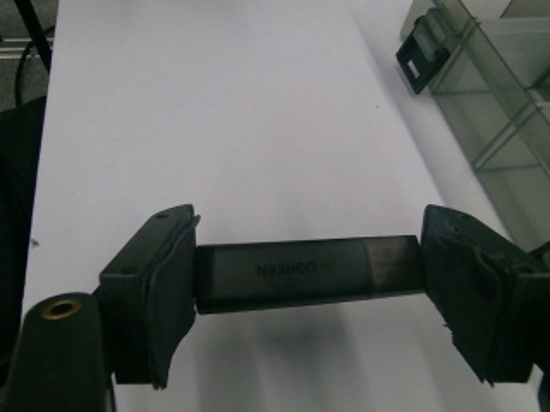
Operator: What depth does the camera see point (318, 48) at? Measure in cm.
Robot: The depth is 20.0 cm.
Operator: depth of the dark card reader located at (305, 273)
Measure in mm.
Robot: Depth: 84 mm.
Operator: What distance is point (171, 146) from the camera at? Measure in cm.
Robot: Around 15.7 cm.
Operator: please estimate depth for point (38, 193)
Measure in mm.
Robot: Maybe 139 mm.
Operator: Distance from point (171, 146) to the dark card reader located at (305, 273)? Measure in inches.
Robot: Close to 3.8 in.
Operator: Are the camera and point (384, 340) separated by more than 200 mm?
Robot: No.
